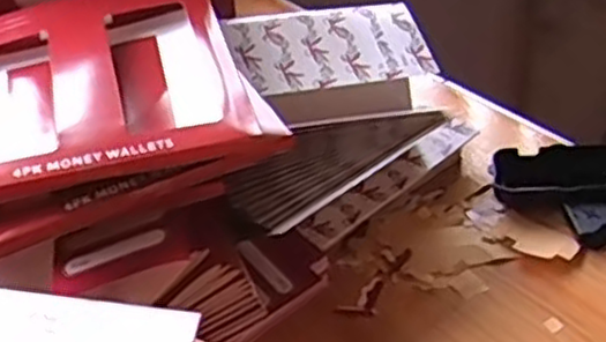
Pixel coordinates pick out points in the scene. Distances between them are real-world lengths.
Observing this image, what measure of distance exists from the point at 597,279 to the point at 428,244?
0.124 meters

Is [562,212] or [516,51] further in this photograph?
[516,51]

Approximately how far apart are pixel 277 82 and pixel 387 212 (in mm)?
146

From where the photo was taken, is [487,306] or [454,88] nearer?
[487,306]

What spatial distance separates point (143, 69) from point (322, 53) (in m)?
0.138

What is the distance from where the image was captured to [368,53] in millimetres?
632

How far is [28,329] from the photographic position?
42.0 cm

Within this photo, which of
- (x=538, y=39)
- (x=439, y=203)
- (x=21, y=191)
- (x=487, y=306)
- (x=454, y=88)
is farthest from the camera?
(x=538, y=39)

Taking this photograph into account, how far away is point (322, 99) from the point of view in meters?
0.607

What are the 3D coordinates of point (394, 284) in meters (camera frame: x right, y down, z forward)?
(0.067, 0.084, 0.608)

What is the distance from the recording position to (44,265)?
1.669ft

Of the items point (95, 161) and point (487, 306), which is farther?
point (487, 306)

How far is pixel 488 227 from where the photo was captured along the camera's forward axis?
2.098ft

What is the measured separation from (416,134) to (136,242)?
0.225m

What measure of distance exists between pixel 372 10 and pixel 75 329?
371mm

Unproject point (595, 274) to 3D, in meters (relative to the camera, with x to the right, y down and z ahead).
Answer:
(0.212, 0.075, 0.598)

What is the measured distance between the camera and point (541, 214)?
2.099 ft

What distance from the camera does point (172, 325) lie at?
38.1cm

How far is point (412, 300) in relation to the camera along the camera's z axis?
0.598m

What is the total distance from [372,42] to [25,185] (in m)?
0.295

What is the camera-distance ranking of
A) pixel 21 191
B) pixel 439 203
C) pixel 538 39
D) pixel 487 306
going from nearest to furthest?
pixel 21 191 < pixel 487 306 < pixel 439 203 < pixel 538 39

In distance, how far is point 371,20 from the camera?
65.7cm

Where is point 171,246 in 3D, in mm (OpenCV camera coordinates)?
(-79, 45, 497)
